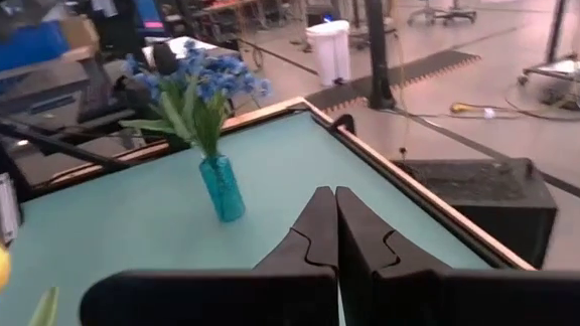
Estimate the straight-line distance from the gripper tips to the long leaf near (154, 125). 0.42 m
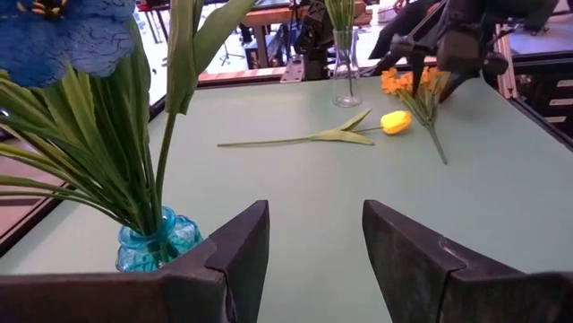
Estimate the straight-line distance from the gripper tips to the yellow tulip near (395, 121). 0.40 m
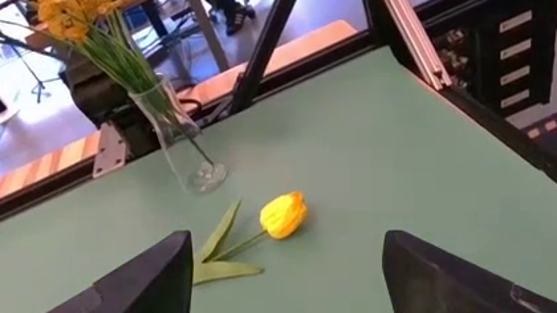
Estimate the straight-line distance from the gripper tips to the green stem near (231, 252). 0.32 m
